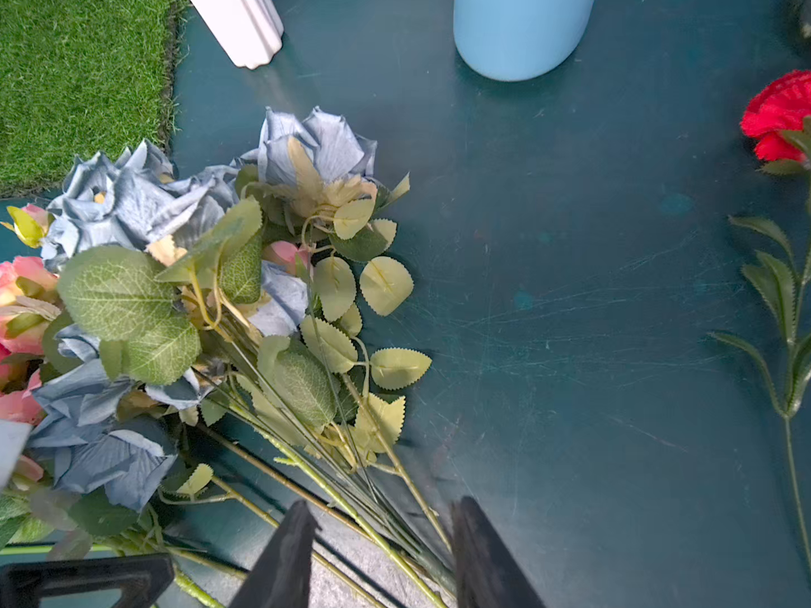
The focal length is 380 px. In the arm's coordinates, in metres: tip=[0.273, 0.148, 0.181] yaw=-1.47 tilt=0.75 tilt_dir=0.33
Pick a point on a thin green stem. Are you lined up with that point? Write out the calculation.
Thin green stem: at (791, 462)
Going straight down, the gripper lands at: (427, 462)
Error right in the picture ≈ 0.208 m
Error up in the picture ≈ 0.004 m
Picture right, in the arm's axes = (cos(yaw), sin(yaw)) = (cos(-1.47), sin(-1.47)) = (0.101, -0.995)
Picture up, in the arm's axes = (-sin(yaw), cos(yaw)) = (0.995, 0.101)
Move = error right × picture right + error up × picture up = 0.208 × (0.101, -0.995) + 0.004 × (0.995, 0.101) = (0.025, -0.207) m
New position = tip + move = (0.273, 0.148) + (0.025, -0.207) = (0.298, -0.059) m
Length of the move = √(0.025² + (-0.207)²) = 0.209 m
Lined up (within 0.02 m)? 0.209 ≥ 0.02, so no
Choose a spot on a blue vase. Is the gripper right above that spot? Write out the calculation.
Blue vase: at (515, 34)
Going straight down, the gripper lands at: (427, 462)
Error right in the picture ≈ 0.071 m
Error up in the picture ≈ 0.263 m
Picture right, in the arm's axes = (cos(yaw), sin(yaw)) = (cos(-1.47), sin(-1.47)) = (0.101, -0.995)
Picture up, in the arm's axes = (-sin(yaw), cos(yaw)) = (0.995, 0.101)
Move = error right × picture right + error up × picture up = 0.071 × (0.101, -0.995) + 0.263 × (0.995, 0.101) = (0.269, -0.044) m
New position = tip + move = (0.273, 0.148) + (0.269, -0.044) = (0.542, 0.104) m
Length of the move = √(0.269² + (-0.044)²) = 0.273 m
Lined up (within 0.02 m)? 0.273 ≥ 0.02, so no
